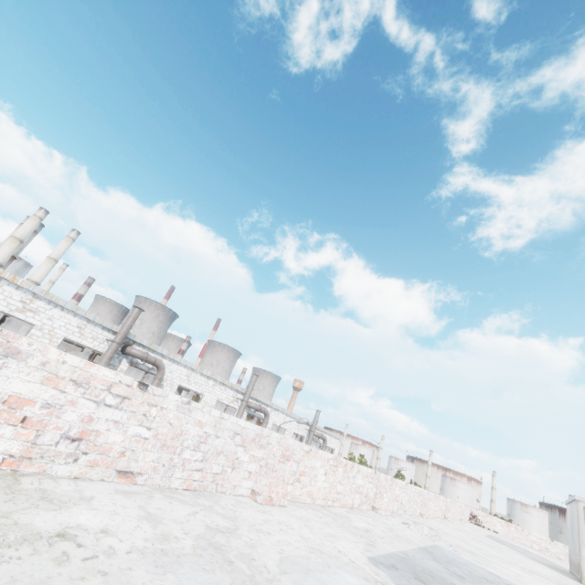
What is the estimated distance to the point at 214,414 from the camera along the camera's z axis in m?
3.28

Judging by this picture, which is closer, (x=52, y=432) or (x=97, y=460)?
(x=52, y=432)

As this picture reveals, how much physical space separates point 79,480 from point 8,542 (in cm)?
104

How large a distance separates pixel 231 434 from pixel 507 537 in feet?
76.5

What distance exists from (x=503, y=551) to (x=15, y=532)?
13.0m

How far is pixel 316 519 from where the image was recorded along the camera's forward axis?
12.9 feet

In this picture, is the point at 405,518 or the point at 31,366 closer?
the point at 31,366

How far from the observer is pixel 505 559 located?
7371 millimetres

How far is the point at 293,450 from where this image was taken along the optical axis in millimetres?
4086

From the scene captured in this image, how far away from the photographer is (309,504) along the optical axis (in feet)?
15.5

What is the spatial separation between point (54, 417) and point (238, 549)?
66.0 inches

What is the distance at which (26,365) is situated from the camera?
6.71 feet

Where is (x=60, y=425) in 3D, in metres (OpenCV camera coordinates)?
(-1.74, 1.00, 2.20)

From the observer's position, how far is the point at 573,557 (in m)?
10.2

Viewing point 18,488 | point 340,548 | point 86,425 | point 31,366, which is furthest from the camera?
point 340,548

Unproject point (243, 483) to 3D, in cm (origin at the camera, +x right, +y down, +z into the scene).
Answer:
(-61, 236, 363)

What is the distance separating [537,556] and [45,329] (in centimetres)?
2731

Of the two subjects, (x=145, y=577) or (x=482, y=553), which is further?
(x=482, y=553)

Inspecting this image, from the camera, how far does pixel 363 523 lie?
16.2 ft

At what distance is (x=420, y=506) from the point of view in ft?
32.0

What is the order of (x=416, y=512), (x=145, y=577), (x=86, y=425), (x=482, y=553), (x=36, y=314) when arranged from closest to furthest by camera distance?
(x=145, y=577)
(x=86, y=425)
(x=482, y=553)
(x=416, y=512)
(x=36, y=314)

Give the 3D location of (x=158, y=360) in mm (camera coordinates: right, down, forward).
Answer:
(-9814, 4991, 21438)

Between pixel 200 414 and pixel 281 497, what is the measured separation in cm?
180
